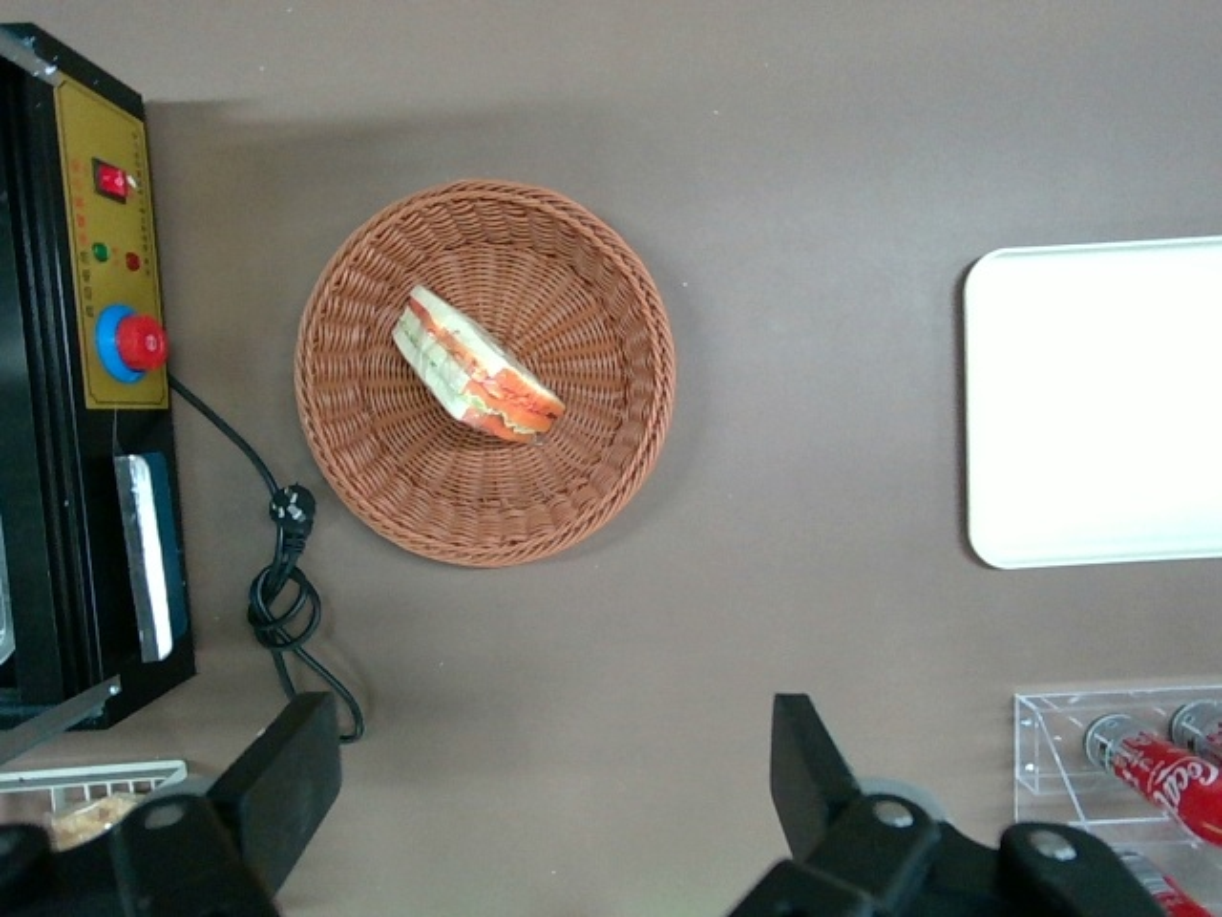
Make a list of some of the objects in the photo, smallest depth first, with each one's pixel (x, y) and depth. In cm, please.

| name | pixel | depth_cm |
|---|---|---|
| wrapped sandwich | [472, 377] | 49.5 |
| black machine | [94, 597] | 50.5 |
| red soda can | [1184, 784] | 55.1 |
| brown wicker basket | [552, 281] | 59.9 |
| white tray | [1095, 371] | 61.5 |
| clear plastic bin | [1054, 780] | 64.3 |

